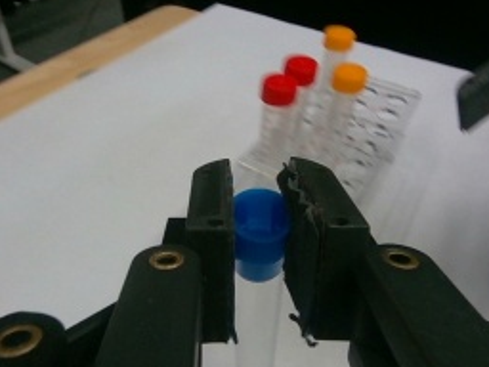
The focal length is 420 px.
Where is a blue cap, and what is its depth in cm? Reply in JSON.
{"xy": [260, 209], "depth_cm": 9.7}
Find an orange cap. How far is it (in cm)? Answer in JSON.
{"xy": [339, 35], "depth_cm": 29.2}
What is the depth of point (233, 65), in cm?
50.4
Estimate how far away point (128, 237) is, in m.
0.31
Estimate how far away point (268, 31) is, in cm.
57.4
